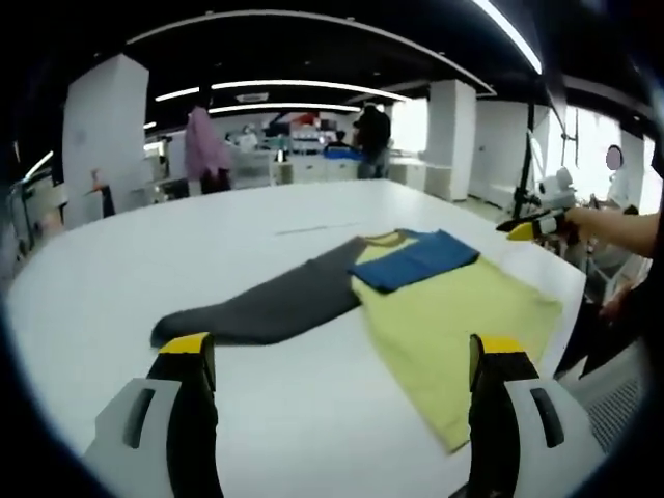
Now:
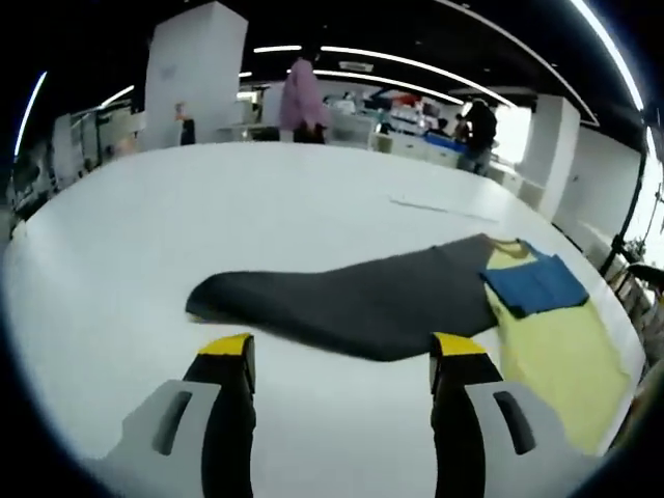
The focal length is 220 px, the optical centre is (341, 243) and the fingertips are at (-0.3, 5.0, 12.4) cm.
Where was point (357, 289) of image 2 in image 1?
[250, 305]
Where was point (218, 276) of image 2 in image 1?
[163, 317]
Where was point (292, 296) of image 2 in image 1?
[209, 319]
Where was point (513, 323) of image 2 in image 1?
[377, 299]
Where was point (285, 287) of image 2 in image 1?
[205, 315]
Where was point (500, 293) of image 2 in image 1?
[366, 279]
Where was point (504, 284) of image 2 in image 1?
[371, 271]
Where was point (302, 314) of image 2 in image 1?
[219, 327]
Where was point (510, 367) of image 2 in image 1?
[376, 335]
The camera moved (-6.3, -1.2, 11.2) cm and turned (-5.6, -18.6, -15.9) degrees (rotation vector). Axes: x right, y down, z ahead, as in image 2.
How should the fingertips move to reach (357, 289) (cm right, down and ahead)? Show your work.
Match in image 1: (250, 305)
Lens distortion: too large to triangulate
Depth by eye: about 21.7 cm
Right of the camera = (x - centre x) * depth / focal length = (357 - 341) * 21.7 / 220 = 1.6 cm
Down from the camera = (y - centre y) * depth / focal length = (289 - 243) * 21.7 / 220 = 4.5 cm
Offset = (right, down, depth) - fingertips = (1.6, 4.5, 21.7) - (-0.3, 5.0, 12.4) = (1.9, -0.5, 9.3) cm
Is that point where the fingertips would close? no
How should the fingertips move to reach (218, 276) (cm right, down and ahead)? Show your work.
Match in image 1: (163, 317)
Lens distortion: too large to triangulate
Depth by eye: about 17.8 cm
Right of the camera: about -11.3 cm
Down from the camera: about 3.0 cm
Offset = (right, down, depth) - fingertips = (-11.3, 3.0, 17.8) - (-0.3, 5.0, 12.4) = (-11.0, -2.0, 5.4) cm
Is that point where the fingertips would close? no
